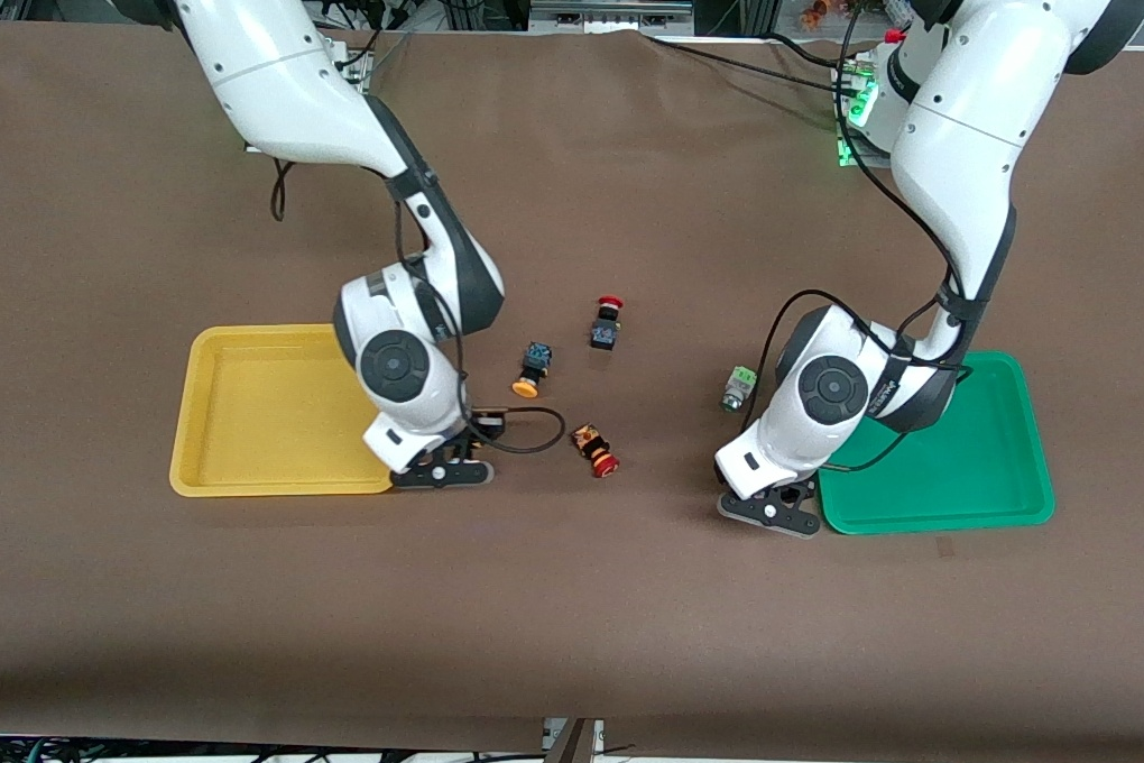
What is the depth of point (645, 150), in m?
1.241
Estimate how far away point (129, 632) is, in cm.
100.0
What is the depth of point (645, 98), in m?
1.268
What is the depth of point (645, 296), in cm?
116.5
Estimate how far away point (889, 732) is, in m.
0.960
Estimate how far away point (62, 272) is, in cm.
118.0
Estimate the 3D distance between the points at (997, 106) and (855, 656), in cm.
70.1
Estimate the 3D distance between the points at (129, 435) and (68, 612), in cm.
25.5
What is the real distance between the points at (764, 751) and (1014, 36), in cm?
84.7
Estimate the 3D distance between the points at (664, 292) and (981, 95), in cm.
58.7
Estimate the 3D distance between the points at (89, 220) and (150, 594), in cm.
63.9
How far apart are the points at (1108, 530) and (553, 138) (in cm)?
104.6
